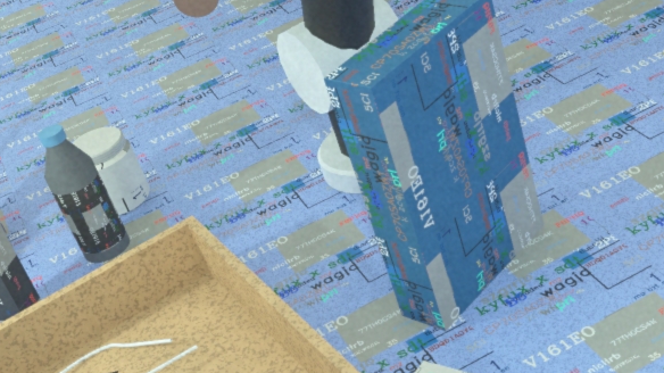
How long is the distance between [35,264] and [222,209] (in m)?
0.247

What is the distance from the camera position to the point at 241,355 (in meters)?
1.219

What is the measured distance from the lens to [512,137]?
3.860 feet

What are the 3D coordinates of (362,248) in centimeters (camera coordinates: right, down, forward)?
(3.5, 7.1, 131.7)

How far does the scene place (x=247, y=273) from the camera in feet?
3.970

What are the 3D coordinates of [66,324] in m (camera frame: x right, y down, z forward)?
(-0.292, 0.152, 1.292)

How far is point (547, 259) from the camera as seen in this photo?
1.206 meters

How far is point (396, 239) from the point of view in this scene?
3.679 ft

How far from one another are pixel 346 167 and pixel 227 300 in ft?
0.735

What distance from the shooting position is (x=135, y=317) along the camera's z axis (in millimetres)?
1328

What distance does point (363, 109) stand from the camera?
3.389 ft

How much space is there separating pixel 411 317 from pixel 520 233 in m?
0.150

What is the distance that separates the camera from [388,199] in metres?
1.090

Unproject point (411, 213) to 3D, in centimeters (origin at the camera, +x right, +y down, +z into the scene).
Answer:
(7.4, 2.5, 108.2)

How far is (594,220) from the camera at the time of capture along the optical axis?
1238mm
